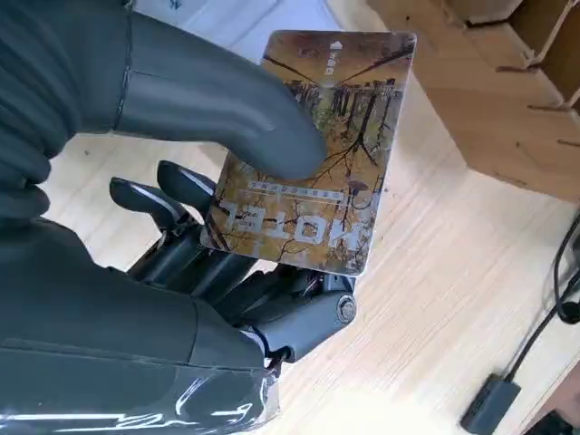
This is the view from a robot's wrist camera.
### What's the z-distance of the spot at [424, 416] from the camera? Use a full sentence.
The estimated depth of the spot at [424, 416] from the camera is 389 millimetres.

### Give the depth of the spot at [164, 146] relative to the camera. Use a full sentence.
The spot at [164, 146] lies at roughly 216 millimetres from the camera.

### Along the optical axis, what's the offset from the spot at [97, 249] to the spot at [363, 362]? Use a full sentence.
The extra depth of the spot at [363, 362] over the spot at [97, 249] is 102 millimetres.

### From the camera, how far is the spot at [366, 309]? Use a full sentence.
The spot at [366, 309] has a depth from the camera of 303 millimetres.

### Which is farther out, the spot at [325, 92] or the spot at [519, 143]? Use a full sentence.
When the spot at [325, 92] and the spot at [519, 143] are compared by camera distance, the farther is the spot at [519, 143].

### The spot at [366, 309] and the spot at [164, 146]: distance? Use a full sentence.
Between the spot at [366, 309] and the spot at [164, 146], the distance is 189 millimetres.

